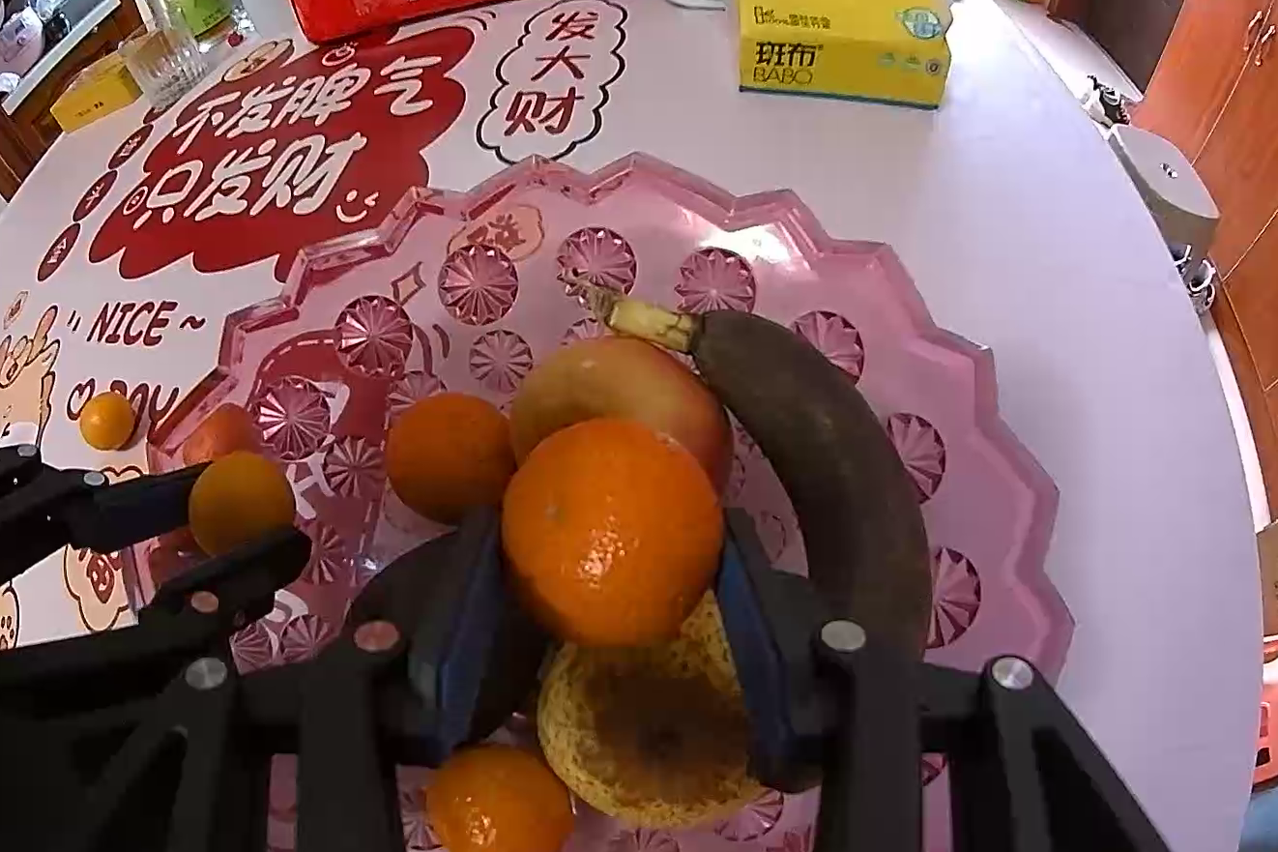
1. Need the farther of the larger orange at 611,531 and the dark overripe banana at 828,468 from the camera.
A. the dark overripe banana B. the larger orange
A.
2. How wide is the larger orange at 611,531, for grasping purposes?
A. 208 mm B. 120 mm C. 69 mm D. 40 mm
D.
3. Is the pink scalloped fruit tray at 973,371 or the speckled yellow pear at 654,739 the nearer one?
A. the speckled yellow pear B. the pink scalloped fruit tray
A.
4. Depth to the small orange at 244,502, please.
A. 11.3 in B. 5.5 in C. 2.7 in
B.
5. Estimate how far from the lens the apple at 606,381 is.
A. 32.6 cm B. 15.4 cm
B.
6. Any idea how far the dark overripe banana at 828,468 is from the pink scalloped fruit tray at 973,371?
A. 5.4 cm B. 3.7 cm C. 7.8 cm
A.
